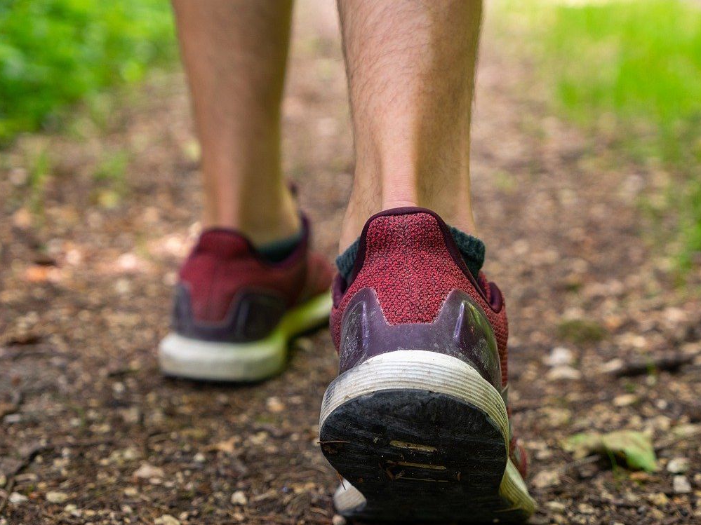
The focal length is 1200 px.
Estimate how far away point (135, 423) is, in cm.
74.3
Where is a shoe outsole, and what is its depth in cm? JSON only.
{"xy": [422, 443], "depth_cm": 52.5}
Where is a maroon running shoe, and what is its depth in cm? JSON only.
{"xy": [422, 383], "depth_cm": 51.7}
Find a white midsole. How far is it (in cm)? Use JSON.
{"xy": [435, 382], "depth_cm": 51.7}
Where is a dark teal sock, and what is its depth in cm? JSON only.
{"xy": [461, 242], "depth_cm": 59.2}
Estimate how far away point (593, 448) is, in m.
0.70
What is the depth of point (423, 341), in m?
0.53
